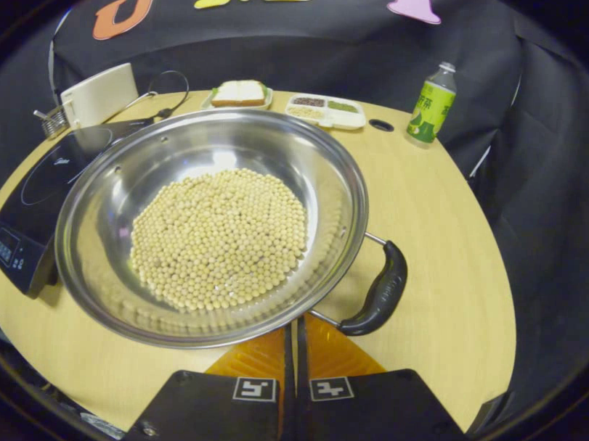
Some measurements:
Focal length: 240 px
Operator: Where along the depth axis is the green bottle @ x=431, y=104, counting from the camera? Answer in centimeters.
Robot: It's 31.8 cm away.
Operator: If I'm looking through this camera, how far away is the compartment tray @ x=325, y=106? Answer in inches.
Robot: 17.6 in from the camera.
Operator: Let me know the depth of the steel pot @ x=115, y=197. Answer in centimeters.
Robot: About 20.0 cm from the camera.
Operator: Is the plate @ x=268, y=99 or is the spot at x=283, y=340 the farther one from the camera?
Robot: The plate @ x=268, y=99 lies farther out.
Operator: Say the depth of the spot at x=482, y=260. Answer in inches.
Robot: About 9.0 in from the camera.
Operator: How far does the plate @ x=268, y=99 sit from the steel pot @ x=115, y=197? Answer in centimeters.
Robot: That's roughly 40.7 cm.
